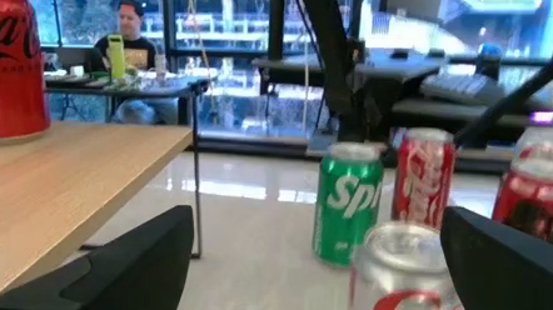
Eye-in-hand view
From where this photo was taken, how far away is the shelf board @ column 1, row 203?
A. 8.5 inches
B. 49.2 inches
C. 15.2 inches
D. 27.3 inches
A
What lateral correction lines the TCP up with the shelf board @ column 1, row 203?
A. 6.0 inches left
B. 6.0 inches right
A
